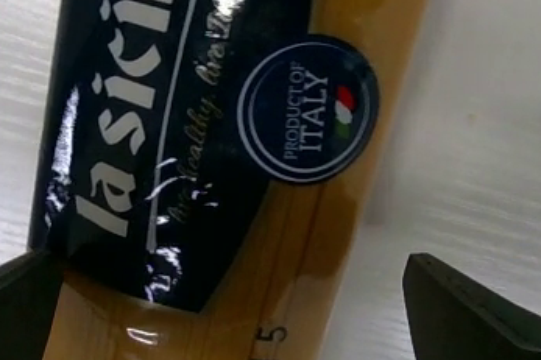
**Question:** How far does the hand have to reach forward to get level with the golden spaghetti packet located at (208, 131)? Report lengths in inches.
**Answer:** Close to 0.5 inches.

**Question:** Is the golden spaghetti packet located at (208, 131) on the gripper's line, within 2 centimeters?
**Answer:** no

